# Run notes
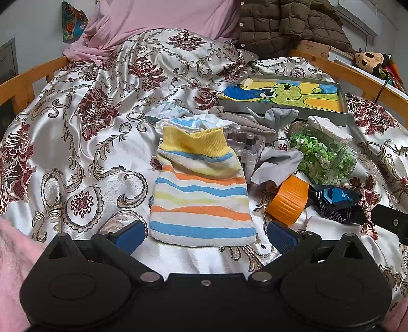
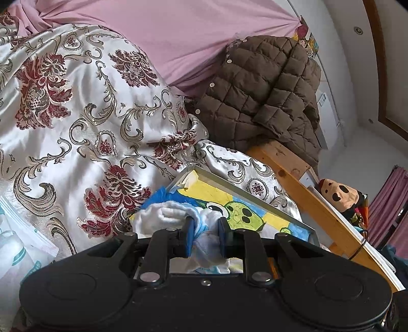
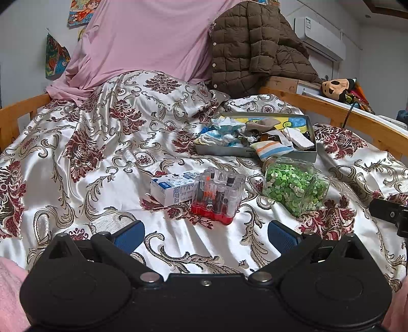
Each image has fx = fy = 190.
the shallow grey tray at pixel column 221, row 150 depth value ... 54.5 cm.
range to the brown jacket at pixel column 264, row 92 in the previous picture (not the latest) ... 69.4 cm.
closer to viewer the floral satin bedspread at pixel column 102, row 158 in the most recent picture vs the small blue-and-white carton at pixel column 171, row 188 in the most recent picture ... The small blue-and-white carton.
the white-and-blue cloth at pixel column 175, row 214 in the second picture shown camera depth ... 14.7 cm.
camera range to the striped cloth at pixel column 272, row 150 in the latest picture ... 45.1 cm.
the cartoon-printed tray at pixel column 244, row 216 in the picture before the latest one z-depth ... 40.5 cm.
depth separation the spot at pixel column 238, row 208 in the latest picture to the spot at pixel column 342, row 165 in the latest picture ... 6.3 cm.
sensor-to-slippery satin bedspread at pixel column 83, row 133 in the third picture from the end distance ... 32.8 cm.
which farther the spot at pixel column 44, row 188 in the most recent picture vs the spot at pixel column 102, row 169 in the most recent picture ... The spot at pixel column 102, row 169 in the most recent picture.
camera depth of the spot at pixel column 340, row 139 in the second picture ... 228.7 cm.
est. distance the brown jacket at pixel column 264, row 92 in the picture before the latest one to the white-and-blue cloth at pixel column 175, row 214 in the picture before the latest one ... 71.0 cm.
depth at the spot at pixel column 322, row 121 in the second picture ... 151.0 cm.
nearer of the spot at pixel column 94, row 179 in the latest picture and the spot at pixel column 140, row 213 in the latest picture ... The spot at pixel column 140, row 213 in the latest picture.
